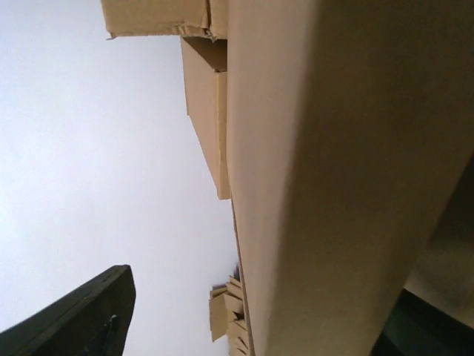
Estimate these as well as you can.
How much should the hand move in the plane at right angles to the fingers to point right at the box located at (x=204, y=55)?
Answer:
0.025 m left, 0.064 m up
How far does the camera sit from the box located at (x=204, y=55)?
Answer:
~0.197 m
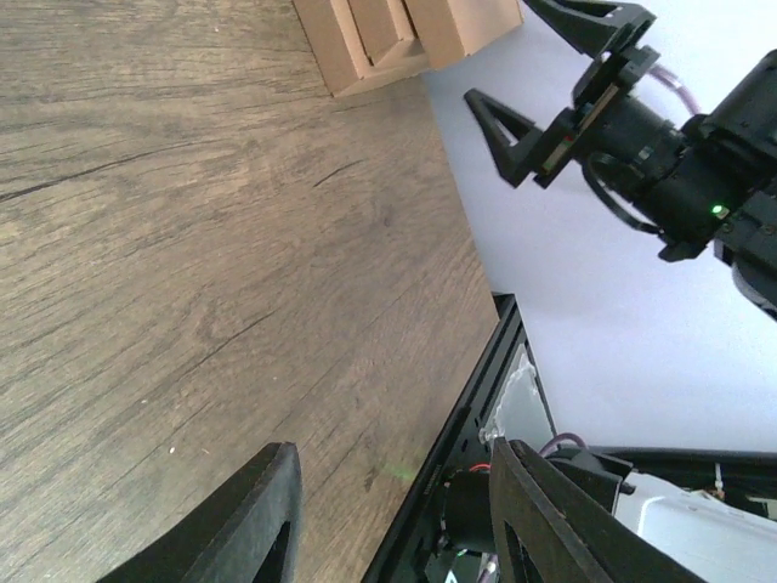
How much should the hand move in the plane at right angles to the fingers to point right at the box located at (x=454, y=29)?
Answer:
0.043 m right, 0.102 m up
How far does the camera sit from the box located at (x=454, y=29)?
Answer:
~0.336 m
